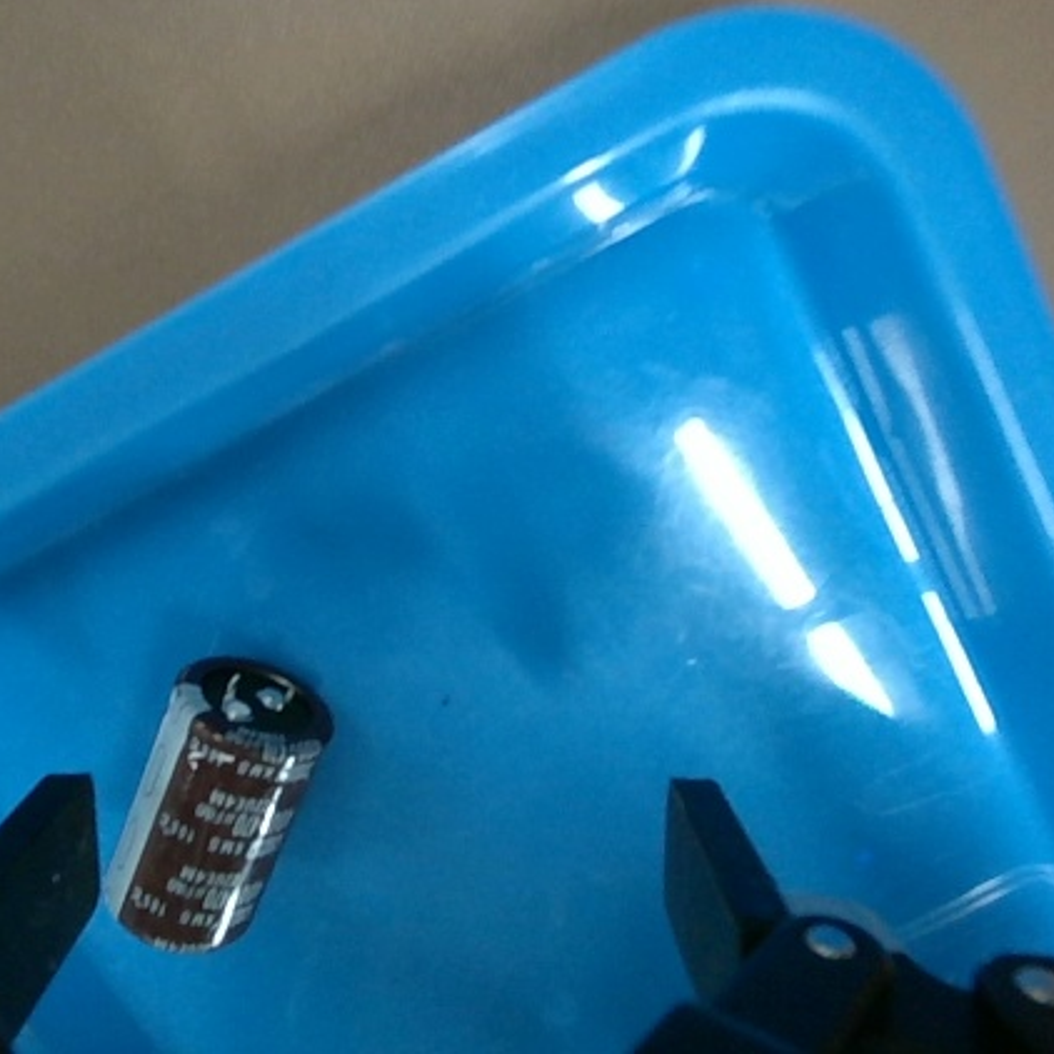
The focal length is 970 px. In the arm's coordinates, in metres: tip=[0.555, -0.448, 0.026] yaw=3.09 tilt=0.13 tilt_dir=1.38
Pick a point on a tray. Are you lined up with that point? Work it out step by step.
Tray: at (653, 448)
Going straight down, the gripper lands at: (393, 745)
Error right in the picture ~ 0.050 m
Error up in the picture ~ 0.060 m
Picture right, in the arm's axes = (cos(yaw), sin(yaw)) = (cos(3.09), sin(3.09)) = (-0.999, 0.052)
Picture up, in the arm's axes = (-sin(yaw), cos(yaw)) = (-0.052, -0.999)
Move = error right * picture right + error up * picture up = 0.050 * (-0.999, 0.052) + 0.060 * (-0.052, -0.999) = (-0.053, -0.057) m
New position = tip + move = (0.555, -0.448) + (-0.053, -0.057) = (0.502, -0.505) m
Length of the move = sqrt((-0.053)**2 + (-0.057)**2) = 0.078 m
Lined up (within 0.02 m)? 0.078 >= 0.02, so no
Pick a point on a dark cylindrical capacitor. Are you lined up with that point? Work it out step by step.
Dark cylindrical capacitor: at (243, 735)
Going straight down, the gripper lands at: (393, 745)
Error right in the picture ~ -0.023 m
Error up in the picture ~ 0.016 m
Picture right, in the arm's axes = (cos(yaw), sin(yaw)) = (cos(3.09), sin(3.09)) = (-0.999, 0.052)
Picture up, in the arm's axes = (-sin(yaw), cos(yaw)) = (-0.052, -0.999)
Move = error right * picture right + error up * picture up = -0.023 * (-0.999, 0.052) + 0.016 * (-0.052, -0.999) = (0.022, -0.017) m
New position = tip + move = (0.555, -0.448) + (0.022, -0.017) = (0.577, -0.465) m
Length of the move = sqrt(0.022**2 + (-0.017)**2) = 0.028 m
Lined up (within 0.02 m)? 0.028 >= 0.02, so no
